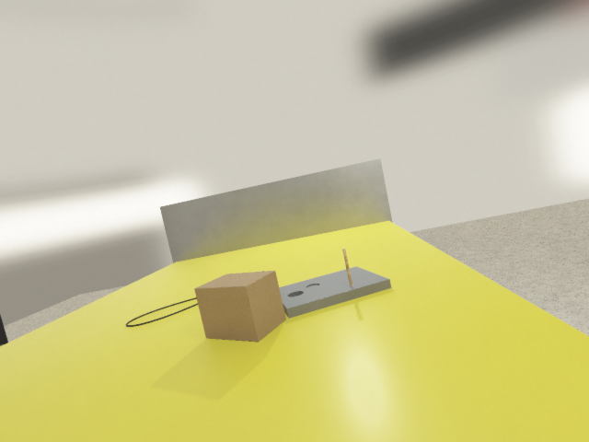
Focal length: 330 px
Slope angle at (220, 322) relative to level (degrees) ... 90
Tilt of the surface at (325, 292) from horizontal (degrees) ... 1
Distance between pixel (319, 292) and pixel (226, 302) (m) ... 0.16
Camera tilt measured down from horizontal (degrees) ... 4
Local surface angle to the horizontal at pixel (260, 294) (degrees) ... 90
